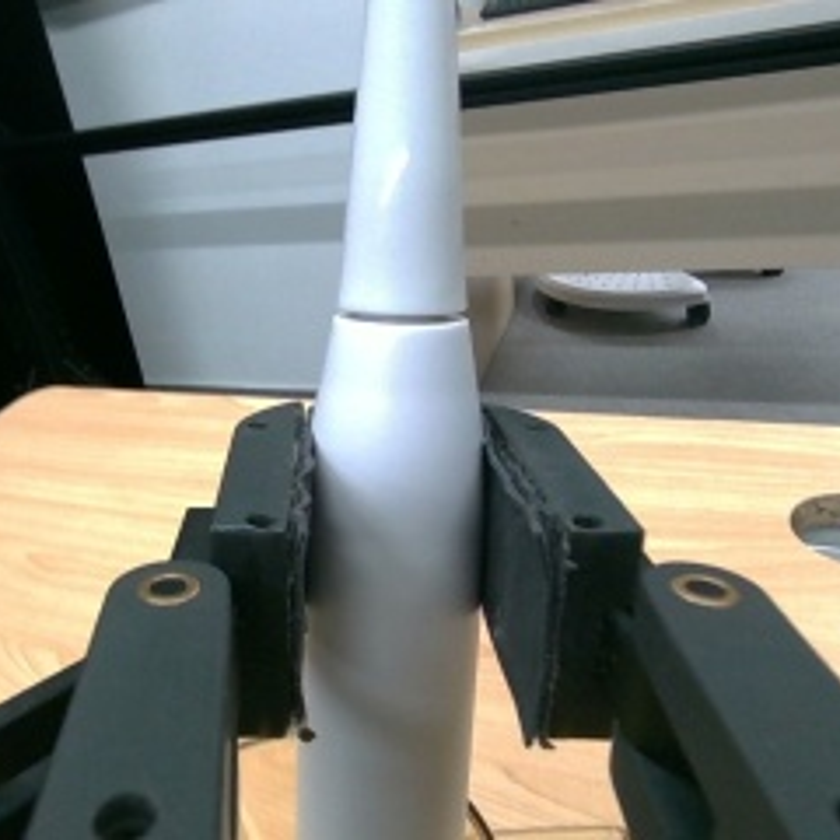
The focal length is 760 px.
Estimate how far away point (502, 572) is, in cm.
9.1
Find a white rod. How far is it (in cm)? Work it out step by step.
Pixel: (393, 579)
Opposite edges: (316, 417), (477, 423)
Size in the image = sqrt((477 - 316)**2 + (423 - 417)**2) = 161 px
Actual size ~ 2.0 cm
Depth = focal length * actual size / size in the image = 760 * 2.0 / 161 = 9.4 cm
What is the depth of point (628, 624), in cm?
7.2
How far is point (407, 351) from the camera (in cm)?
9.2
